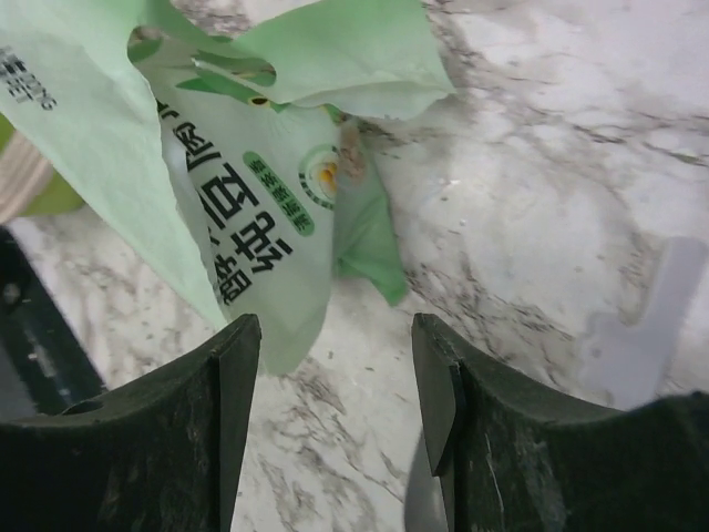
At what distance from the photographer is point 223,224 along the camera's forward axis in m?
0.214

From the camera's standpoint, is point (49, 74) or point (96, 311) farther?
point (96, 311)

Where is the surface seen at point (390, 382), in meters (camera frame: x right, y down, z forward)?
(0.025, 0.086, 0.326)

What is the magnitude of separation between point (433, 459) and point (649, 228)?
217mm

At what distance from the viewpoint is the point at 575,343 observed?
268 mm

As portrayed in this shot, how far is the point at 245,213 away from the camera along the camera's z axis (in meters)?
0.221

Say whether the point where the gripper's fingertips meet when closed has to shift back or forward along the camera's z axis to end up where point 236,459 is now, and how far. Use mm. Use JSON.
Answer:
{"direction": "back", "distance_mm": 32}

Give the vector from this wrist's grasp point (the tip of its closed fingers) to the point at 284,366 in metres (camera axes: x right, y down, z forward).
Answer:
(-0.028, 0.030, 0.063)

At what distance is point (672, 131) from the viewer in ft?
0.820

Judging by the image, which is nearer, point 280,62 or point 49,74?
point 49,74

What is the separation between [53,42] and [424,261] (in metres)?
0.248

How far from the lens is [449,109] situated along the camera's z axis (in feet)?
1.037

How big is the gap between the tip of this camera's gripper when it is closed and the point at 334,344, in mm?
208

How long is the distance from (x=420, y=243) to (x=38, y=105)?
0.776 ft

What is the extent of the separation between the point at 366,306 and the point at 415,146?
0.417 ft

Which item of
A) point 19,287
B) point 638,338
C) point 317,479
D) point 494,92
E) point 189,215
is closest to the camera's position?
point 189,215

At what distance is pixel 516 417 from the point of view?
0.064 m

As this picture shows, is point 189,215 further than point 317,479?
No

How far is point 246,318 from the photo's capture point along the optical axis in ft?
0.447

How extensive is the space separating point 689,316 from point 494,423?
9.27 inches

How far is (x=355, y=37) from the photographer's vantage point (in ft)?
0.873

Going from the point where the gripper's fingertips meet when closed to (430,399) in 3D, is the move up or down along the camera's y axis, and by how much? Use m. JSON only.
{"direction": "down", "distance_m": 0.018}

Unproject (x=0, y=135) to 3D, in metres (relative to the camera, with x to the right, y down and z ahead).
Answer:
(-0.375, -0.139, 0.454)

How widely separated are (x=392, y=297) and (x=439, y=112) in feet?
0.461

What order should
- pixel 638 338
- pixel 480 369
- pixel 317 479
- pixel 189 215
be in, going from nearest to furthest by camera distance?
1. pixel 480 369
2. pixel 189 215
3. pixel 638 338
4. pixel 317 479

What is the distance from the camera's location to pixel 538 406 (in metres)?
0.073

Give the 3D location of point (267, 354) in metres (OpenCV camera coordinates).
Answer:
(-0.042, 0.041, 0.206)
